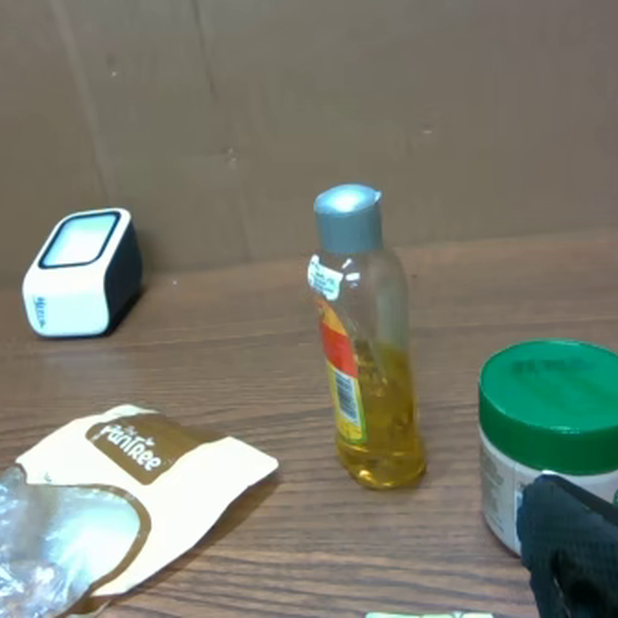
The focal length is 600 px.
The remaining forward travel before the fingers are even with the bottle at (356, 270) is 19.1 cm.
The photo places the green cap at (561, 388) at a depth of 25.3 cm.
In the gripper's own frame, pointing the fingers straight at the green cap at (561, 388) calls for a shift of 13.8 cm to the right and 7.4 cm down.
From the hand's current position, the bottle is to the right.
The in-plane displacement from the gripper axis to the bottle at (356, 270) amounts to 5.7 cm to the right and 4.2 cm down.
